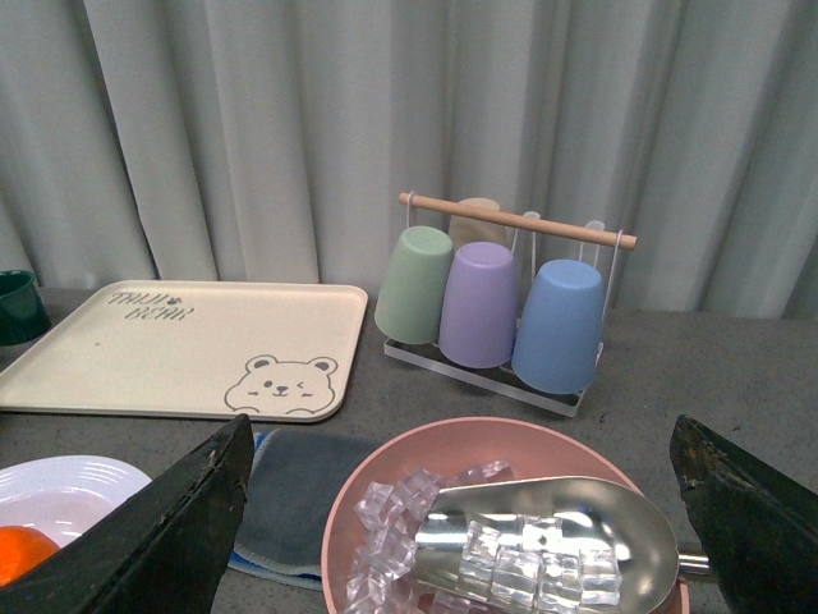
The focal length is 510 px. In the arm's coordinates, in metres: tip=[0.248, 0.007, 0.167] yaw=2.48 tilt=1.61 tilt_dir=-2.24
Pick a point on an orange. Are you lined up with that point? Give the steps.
Orange: at (23, 546)
Spot straight below the gripper: below the picture
Gap right in the picture ~ -0.266 m
Gap up in the picture ~ 0.143 m
Picture right, in the arm's axes = (cos(yaw), sin(yaw)) = (cos(2.48), sin(2.48)) = (-0.789, 0.614)
Picture up, in the arm's axes = (-sin(yaw), cos(yaw)) = (-0.614, -0.789)
Move = gap right * picture right + gap up * picture up = -0.266 * (-0.789, 0.614) + 0.143 * (-0.614, -0.789) = (0.122, -0.276) m
Goal = tip + move = (0.248, 0.007) + (0.122, -0.276) = (0.370, -0.269) m
Length of the move = sqrt(0.122**2 + (-0.276)**2) = 0.302 m
Lined up (within 0.02 m)? 0.302 >= 0.02, so no
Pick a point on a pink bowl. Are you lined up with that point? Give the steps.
Pink bowl: at (447, 447)
Spot straight below the gripper: below the picture
Gap right in the picture ~ 0.016 m
Gap up in the picture ~ 0.206 m
Picture right, in the arm's axes = (cos(yaw), sin(yaw)) = (cos(2.48), sin(2.48)) = (-0.789, 0.614)
Picture up, in the arm's axes = (-sin(yaw), cos(yaw)) = (-0.614, -0.789)
Move = gap right * picture right + gap up * picture up = 0.016 * (-0.789, 0.614) + 0.206 * (-0.614, -0.789) = (-0.139, -0.153) m
Goal = tip + move = (0.248, 0.007) + (-0.139, -0.153) = (0.109, -0.146) m
Length of the move = sqrt((-0.139)**2 + (-0.153)**2) = 0.207 m
Lined up (within 0.02 m)? 0.207 >= 0.02, so no
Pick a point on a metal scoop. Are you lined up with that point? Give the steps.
Metal scoop: at (601, 511)
Spot straight below the gripper: below the picture
Gap right in the picture ~ 0.101 m
Gap up in the picture ~ 0.132 m
Picture right, in the arm's axes = (cos(yaw), sin(yaw)) = (cos(2.48), sin(2.48)) = (-0.789, 0.614)
Picture up, in the arm's axes = (-sin(yaw), cos(yaw)) = (-0.614, -0.789)
Move = gap right * picture right + gap up * picture up = 0.101 * (-0.789, 0.614) + 0.132 * (-0.614, -0.789) = (-0.161, -0.042) m
Goal = tip + move = (0.248, 0.007) + (-0.161, -0.042) = (0.087, -0.035) m
Length of the move = sqrt((-0.161)**2 + (-0.042)**2) = 0.166 m
Lined up (within 0.02 m)? 0.166 >= 0.02, so no
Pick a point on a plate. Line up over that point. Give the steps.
Plate: at (58, 495)
Spot straight below the gripper: below the picture
Gap right in the picture ~ -0.298 m
Gap up in the picture ~ 0.213 m
Picture right, in the arm's axes = (cos(yaw), sin(yaw)) = (cos(2.48), sin(2.48)) = (-0.789, 0.614)
Picture up, in the arm's axes = (-sin(yaw), cos(yaw)) = (-0.614, -0.789)
Move = gap right * picture right + gap up * picture up = -0.298 * (-0.789, 0.614) + 0.213 * (-0.614, -0.789) = (0.104, -0.351) m
Goal = tip + move = (0.248, 0.007) + (0.104, -0.351) = (0.352, -0.344) m
Length of the move = sqrt(0.104**2 + (-0.351)**2) = 0.366 m
Lined up to begin with (within 0.02 m)? 0.366 >= 0.02, so no
